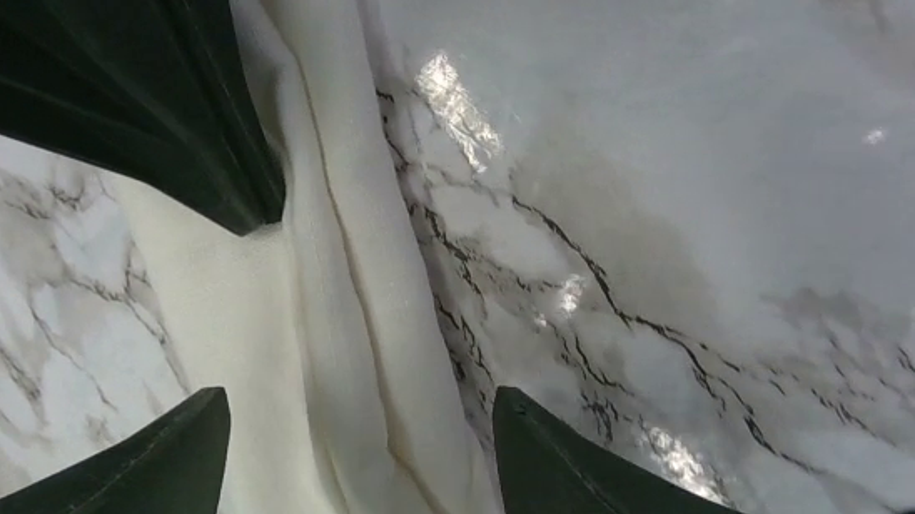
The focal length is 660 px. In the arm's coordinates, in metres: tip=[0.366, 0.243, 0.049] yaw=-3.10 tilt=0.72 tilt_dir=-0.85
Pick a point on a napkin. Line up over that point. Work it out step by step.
Napkin: at (366, 466)
Going straight down, the gripper lands at: (390, 378)
Offset right in the picture ≈ -0.002 m
Offset up in the picture ≈ -0.020 m
Picture right, in the arm's axes = (cos(yaw), sin(yaw)) = (cos(-3.10), sin(-3.10)) = (-0.999, -0.042)
Picture up, in the arm's axes = (-sin(yaw), cos(yaw)) = (0.042, -0.999)
Move = offset right * picture right + offset up * picture up = -0.002 * (-0.999, -0.042) + (-0.020) * (0.042, -0.999) = (0.001, 0.020) m
New position = tip + move = (0.366, 0.243) + (0.001, 0.020) = (0.367, 0.263) m
Length of the move = sqrt(0.001^2 + 0.020^2) = 0.02002 m
Already lined up (within 0.02 m)? 0.02002 >= 0.02, so no
